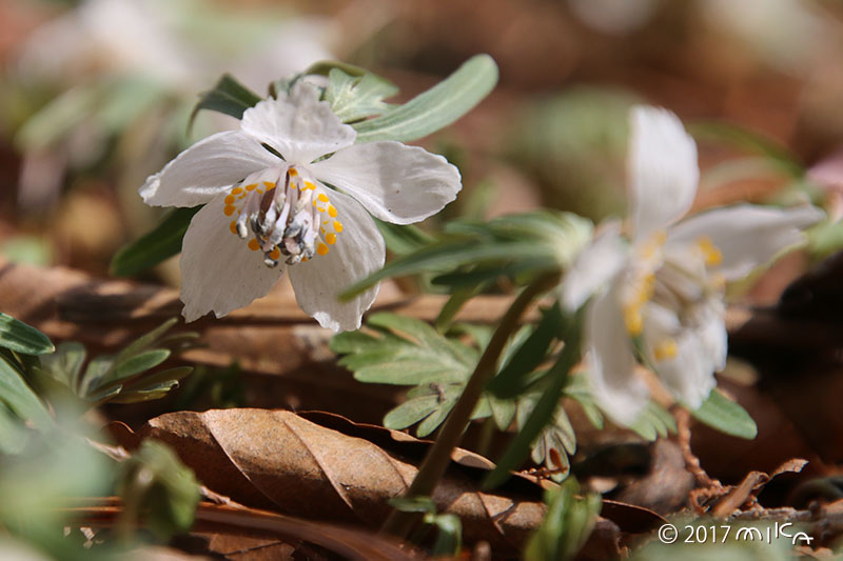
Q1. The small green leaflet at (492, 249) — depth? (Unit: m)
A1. 0.071

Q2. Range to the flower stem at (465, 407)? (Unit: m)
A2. 0.078

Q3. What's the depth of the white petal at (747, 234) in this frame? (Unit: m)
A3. 0.077

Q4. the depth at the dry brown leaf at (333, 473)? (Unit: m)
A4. 0.085

